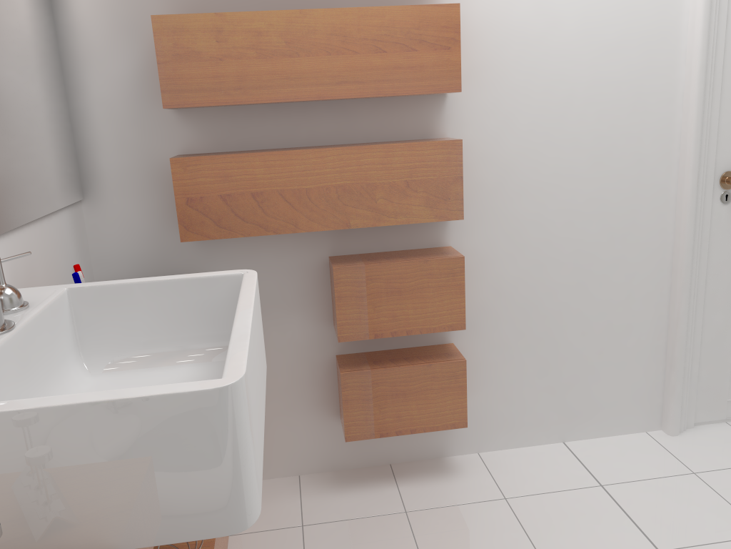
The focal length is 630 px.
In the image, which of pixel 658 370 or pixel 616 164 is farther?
pixel 658 370

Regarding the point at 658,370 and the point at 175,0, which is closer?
the point at 175,0

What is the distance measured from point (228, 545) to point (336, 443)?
1.68ft

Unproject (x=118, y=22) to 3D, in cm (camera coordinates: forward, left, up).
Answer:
(185, 72, 74)

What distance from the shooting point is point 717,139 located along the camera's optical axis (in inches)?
86.1

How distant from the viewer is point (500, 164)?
6.92ft

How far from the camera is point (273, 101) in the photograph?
1.81m

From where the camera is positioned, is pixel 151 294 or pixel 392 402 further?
pixel 392 402

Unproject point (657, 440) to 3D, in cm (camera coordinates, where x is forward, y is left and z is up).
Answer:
(238, -109, -62)

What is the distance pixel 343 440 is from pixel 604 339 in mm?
1021

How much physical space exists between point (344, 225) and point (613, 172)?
3.17ft

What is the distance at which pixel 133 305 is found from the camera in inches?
55.0

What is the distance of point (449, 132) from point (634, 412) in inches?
50.8

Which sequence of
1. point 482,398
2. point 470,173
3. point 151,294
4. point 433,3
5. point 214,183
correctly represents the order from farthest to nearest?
1. point 482,398
2. point 470,173
3. point 433,3
4. point 214,183
5. point 151,294

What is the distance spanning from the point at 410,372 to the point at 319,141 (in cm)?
80

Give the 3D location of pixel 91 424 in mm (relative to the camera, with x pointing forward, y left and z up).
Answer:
(798, 346, -189)

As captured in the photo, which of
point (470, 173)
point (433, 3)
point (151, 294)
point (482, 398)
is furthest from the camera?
point (482, 398)

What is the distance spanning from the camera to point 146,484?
828 mm

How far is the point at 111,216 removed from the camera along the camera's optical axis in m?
1.98

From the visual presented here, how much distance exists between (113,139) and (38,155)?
328mm

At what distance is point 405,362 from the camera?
6.86 ft

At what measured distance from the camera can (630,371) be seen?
7.76 ft

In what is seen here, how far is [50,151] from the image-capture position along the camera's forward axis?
1706 mm
